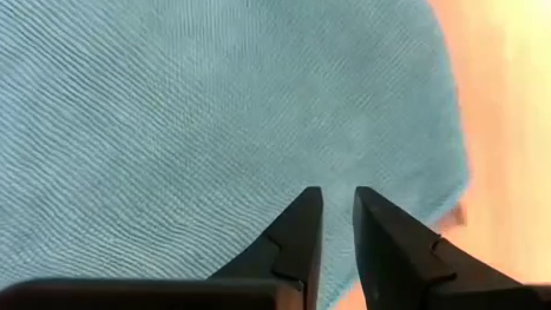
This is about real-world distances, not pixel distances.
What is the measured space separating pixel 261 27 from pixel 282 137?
3.7 cm

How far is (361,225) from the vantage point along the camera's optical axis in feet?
0.30

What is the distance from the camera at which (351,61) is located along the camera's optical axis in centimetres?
12.7

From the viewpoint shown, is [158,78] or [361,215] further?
[158,78]

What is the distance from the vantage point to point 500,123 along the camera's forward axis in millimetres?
136

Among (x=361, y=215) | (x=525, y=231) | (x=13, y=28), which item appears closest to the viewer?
(x=361, y=215)

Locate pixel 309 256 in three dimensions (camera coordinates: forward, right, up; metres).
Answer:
(0.064, 0.006, -0.017)

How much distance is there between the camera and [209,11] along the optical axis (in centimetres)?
12.3

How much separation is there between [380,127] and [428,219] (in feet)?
0.12

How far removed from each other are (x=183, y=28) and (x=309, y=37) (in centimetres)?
4.1

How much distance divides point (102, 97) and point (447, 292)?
11.3 centimetres

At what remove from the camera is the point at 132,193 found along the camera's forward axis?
0.417ft

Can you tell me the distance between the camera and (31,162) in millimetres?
124

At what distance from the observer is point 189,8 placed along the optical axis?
4.83 inches

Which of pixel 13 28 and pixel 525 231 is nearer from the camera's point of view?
pixel 13 28

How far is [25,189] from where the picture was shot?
0.411 feet

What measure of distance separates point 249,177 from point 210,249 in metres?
0.03

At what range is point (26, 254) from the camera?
5.03 inches

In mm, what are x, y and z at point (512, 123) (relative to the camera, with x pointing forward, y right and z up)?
(136, 89, 12)

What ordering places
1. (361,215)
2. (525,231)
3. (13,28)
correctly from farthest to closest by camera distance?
(525,231)
(13,28)
(361,215)

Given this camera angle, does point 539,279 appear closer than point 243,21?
No

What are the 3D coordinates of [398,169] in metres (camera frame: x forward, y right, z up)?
(0.131, 0.043, -0.005)

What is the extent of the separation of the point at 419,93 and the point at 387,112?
13 millimetres
